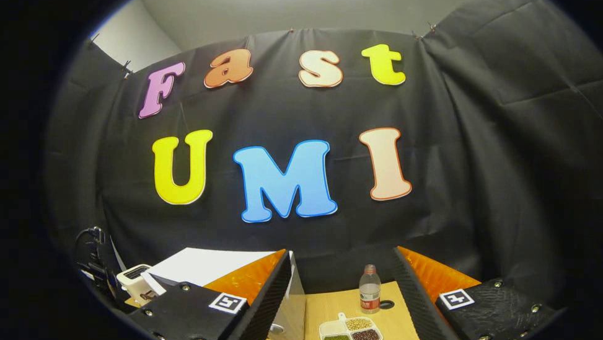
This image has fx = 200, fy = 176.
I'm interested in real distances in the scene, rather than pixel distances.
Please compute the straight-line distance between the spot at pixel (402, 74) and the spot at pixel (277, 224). ~89.5 cm
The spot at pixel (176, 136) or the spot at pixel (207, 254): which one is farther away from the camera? the spot at pixel (176, 136)
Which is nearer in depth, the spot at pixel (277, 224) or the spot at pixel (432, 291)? the spot at pixel (432, 291)
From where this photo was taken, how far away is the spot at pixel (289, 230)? ~67.2 cm
